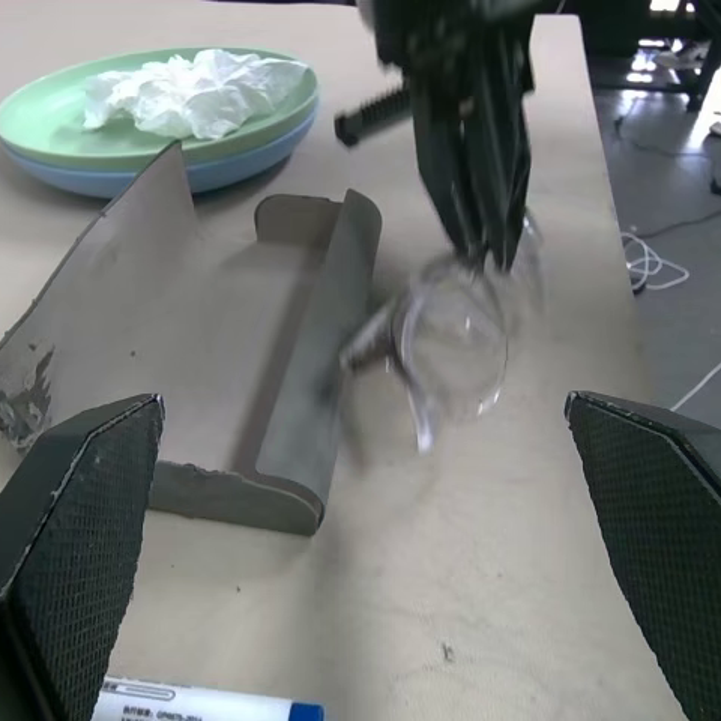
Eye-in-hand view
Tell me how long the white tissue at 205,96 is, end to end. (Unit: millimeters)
110mm

